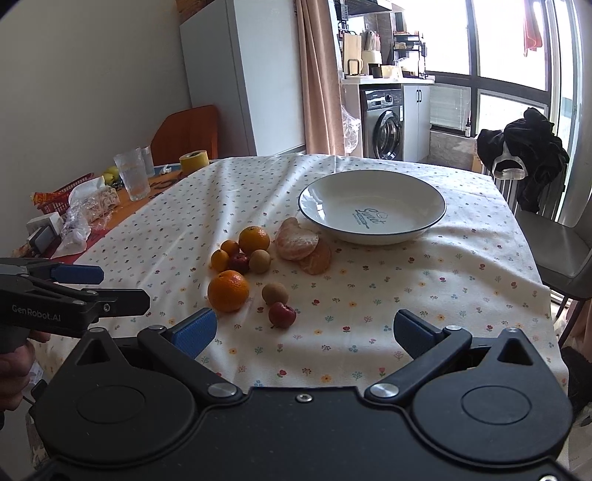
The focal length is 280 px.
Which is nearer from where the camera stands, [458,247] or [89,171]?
[458,247]

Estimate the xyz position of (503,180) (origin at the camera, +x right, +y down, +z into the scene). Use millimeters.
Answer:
(894, -287, 977)

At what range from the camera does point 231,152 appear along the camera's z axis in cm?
128.2

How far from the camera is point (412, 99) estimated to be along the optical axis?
2.04 metres

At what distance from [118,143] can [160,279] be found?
126.4cm

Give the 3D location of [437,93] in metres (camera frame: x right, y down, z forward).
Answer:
(1.377, -1.565, 2.310)

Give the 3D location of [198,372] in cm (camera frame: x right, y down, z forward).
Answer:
(-2.7, 3.3, 6.2)

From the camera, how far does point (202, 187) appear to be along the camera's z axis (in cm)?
58.5

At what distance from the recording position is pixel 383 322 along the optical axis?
24.3 cm

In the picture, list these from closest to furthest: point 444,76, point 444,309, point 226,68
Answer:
point 444,309 < point 226,68 < point 444,76

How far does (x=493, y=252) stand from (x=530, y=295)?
8.9 centimetres

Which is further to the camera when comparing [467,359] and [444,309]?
[444,309]

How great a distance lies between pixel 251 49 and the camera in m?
0.96

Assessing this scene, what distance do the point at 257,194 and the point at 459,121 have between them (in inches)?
108.36

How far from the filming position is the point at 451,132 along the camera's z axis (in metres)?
2.44

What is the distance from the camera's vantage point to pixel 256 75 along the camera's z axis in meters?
1.04

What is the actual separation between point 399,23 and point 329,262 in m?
3.13

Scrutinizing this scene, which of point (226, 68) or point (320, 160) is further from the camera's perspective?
point (226, 68)

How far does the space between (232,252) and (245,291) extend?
86 millimetres

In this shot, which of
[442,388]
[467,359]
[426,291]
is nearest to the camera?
[442,388]

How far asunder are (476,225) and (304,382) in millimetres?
321

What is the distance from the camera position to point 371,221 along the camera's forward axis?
1.249 ft

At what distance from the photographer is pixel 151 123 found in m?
1.24
